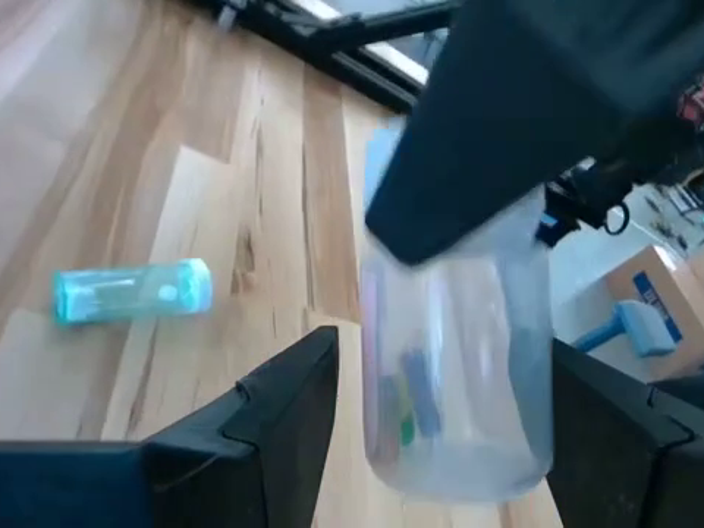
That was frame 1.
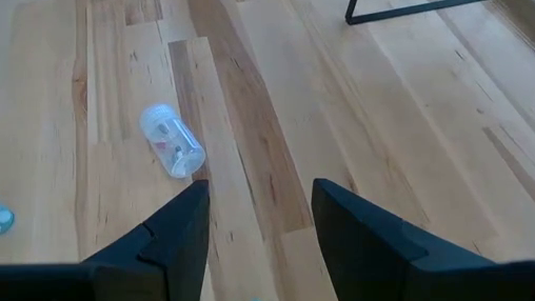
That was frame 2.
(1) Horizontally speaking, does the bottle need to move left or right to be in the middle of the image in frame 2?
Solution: right
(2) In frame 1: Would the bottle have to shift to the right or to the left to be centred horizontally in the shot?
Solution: right
